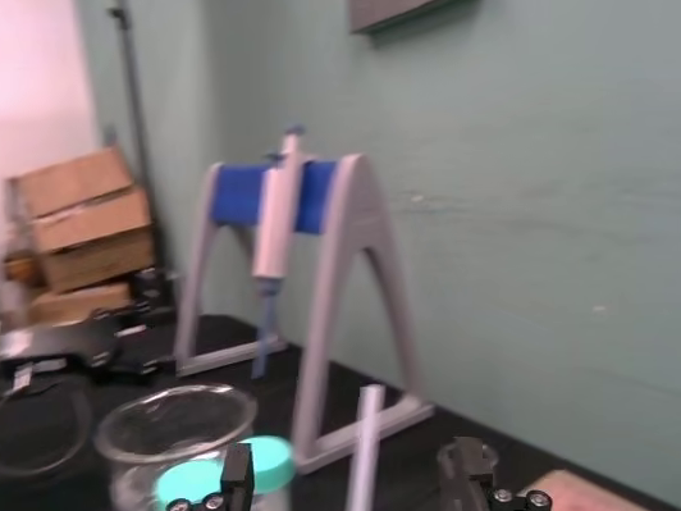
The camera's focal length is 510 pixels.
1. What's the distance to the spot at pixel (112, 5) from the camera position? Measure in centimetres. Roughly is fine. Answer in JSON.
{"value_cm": 196}
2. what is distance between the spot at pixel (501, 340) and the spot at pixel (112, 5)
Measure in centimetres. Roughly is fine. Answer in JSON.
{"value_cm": 197}
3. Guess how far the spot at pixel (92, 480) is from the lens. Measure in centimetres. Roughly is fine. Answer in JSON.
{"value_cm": 43}
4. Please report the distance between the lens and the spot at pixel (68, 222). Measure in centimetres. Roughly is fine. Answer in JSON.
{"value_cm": 167}
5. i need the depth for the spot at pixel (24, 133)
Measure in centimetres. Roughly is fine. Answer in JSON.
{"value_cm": 226}
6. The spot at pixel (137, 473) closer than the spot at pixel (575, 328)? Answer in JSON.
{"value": true}
